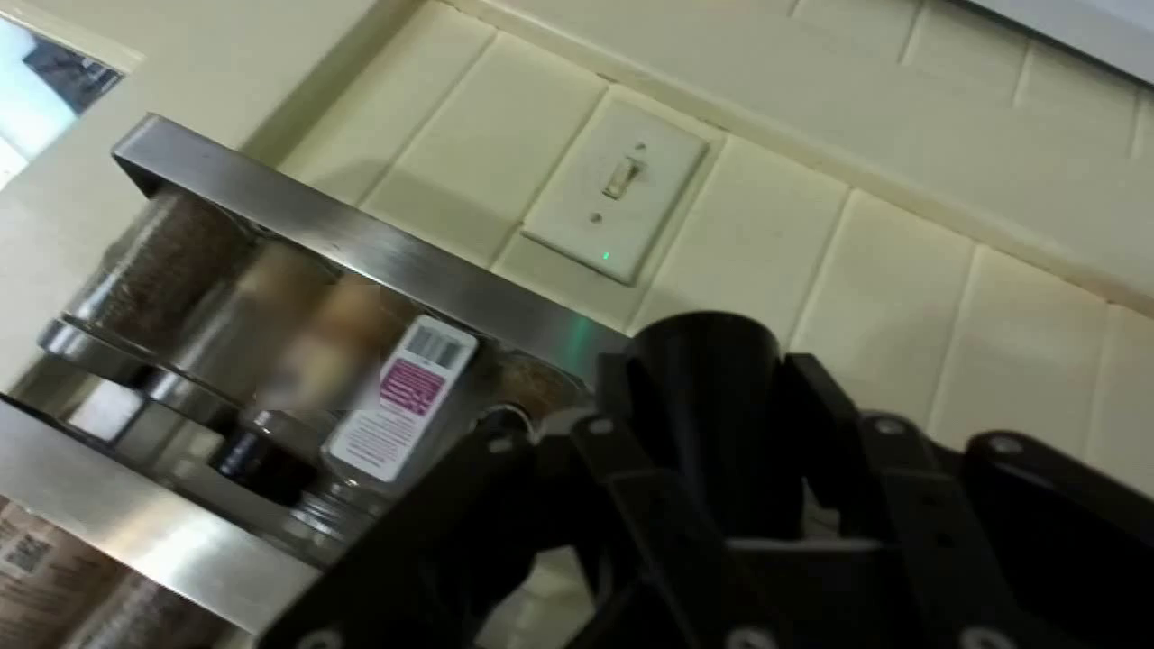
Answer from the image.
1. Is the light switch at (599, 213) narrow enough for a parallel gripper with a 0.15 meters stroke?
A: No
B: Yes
B
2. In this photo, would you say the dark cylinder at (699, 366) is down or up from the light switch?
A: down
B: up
A
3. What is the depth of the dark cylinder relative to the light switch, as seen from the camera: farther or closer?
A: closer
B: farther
A
